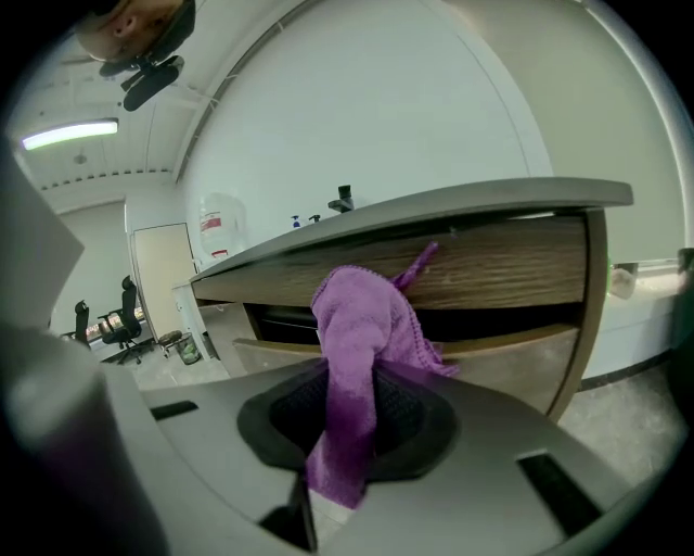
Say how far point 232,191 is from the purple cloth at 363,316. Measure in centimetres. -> 142.2 cm
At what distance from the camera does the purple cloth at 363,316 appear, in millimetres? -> 99 mm
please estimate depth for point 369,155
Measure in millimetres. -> 505 mm
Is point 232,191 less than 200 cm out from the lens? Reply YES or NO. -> YES
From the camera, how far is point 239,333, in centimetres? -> 28.3 cm
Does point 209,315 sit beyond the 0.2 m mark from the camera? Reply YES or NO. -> YES
